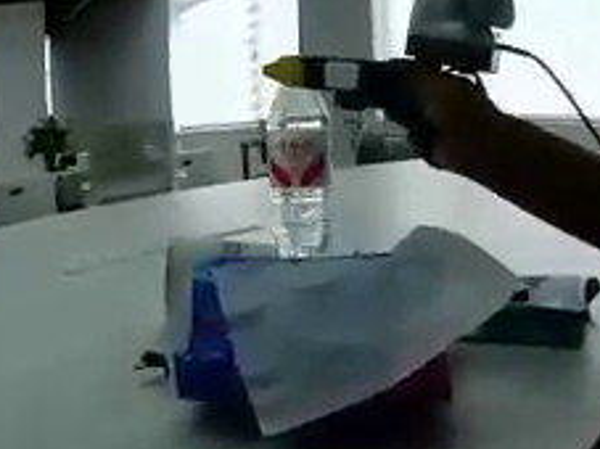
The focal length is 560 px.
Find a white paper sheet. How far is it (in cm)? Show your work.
Pixel: (323, 328)
Opposite edges: (236, 357), (496, 260)
Size in pixels = sqrt((496 - 236)**2 + (357 - 260)**2) = 278 px
True size ~ 13.1 cm
Depth = focal length * true size / size in pixels = 560 * 13.1 / 278 = 26.4 cm
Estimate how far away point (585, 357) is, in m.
0.330
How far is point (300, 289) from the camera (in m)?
0.280
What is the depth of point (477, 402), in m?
0.287
